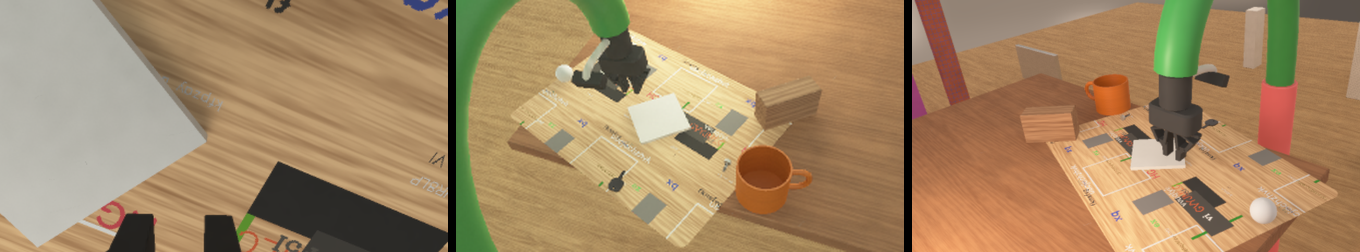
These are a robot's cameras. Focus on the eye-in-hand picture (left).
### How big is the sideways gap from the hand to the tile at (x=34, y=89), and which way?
2.4 in to the left

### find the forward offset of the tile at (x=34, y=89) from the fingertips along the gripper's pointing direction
1.4 in

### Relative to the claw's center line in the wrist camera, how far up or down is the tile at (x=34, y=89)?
1.7 in up

